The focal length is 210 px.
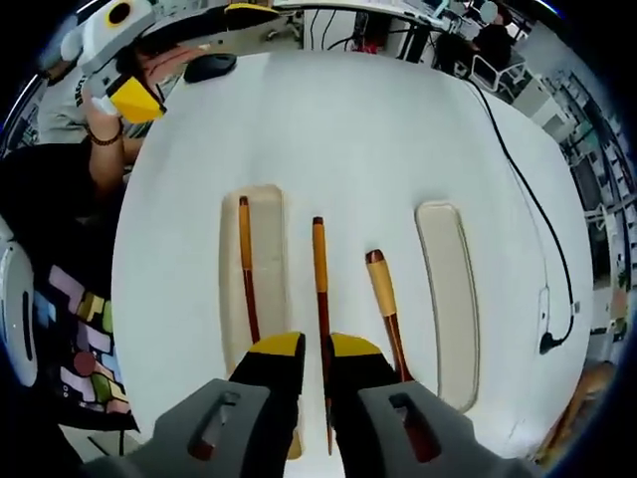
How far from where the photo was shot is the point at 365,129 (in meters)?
0.21

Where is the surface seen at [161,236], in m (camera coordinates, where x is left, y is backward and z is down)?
(0.153, -0.168, -0.002)

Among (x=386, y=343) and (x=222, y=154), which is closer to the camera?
(x=386, y=343)

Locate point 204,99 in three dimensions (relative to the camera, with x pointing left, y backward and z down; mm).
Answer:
(158, -219, -199)

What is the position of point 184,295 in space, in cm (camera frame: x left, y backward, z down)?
(11.6, -15.6, 5.0)

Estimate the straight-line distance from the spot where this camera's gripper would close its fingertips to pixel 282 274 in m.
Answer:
0.06

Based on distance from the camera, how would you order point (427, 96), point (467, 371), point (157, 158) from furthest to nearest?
point (427, 96), point (157, 158), point (467, 371)

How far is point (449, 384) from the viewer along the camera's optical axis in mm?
139

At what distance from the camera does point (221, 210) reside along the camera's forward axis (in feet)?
0.58

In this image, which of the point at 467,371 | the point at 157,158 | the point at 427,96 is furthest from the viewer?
the point at 427,96

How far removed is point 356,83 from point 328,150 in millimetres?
143

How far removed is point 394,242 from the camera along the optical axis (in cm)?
17.5

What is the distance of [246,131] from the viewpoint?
0.660ft

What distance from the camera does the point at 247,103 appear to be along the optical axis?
215mm

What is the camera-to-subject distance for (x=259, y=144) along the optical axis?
0.20 metres

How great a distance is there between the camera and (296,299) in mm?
160

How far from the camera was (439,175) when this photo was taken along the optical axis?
0.20 m

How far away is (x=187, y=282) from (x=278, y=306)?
8.5 cm

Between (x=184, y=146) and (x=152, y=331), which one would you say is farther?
(x=184, y=146)

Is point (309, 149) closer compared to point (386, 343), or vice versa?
point (386, 343)

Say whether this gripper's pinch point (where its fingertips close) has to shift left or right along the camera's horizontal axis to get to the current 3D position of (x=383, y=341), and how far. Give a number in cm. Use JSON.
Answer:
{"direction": "right", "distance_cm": 4.5}

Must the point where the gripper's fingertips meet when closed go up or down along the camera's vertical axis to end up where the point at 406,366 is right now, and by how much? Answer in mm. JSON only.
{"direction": "down", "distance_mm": 55}

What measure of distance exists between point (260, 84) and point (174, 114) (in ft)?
0.43

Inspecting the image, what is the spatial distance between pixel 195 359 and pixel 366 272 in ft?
0.56

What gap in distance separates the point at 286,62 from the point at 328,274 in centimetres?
32.6

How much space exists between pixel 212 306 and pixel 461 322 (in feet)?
0.75

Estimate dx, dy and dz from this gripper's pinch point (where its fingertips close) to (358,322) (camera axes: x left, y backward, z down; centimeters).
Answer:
(-2.3, -3.0, 1.2)
